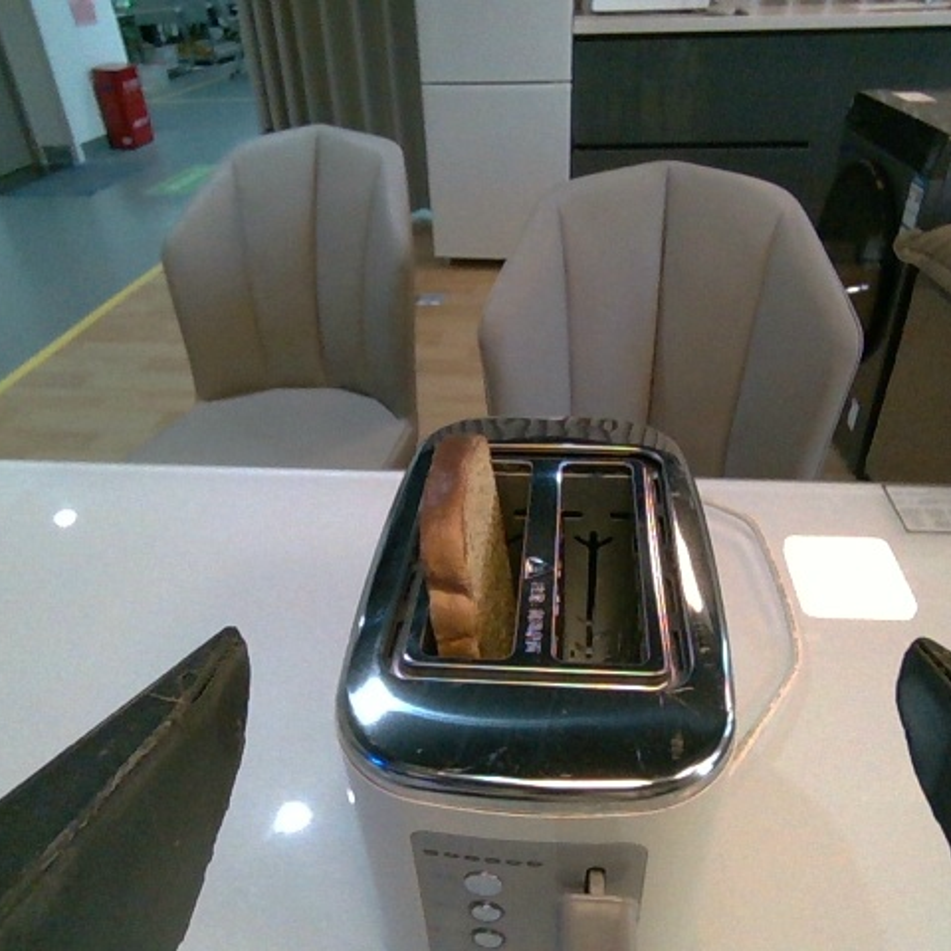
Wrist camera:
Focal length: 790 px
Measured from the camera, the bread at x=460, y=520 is 33.0 centimetres away.
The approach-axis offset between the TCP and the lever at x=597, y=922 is 9.4 centimetres.
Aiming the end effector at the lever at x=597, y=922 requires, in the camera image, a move down.
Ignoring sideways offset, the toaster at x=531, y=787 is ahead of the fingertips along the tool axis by 10.4 centimetres.
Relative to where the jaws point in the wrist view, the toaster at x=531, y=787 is 15.3 centimetres down.
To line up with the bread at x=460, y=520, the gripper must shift left.
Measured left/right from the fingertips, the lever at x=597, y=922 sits 2.5 centimetres right.
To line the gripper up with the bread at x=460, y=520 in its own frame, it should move 2.8 centimetres left and 10.8 centimetres down.
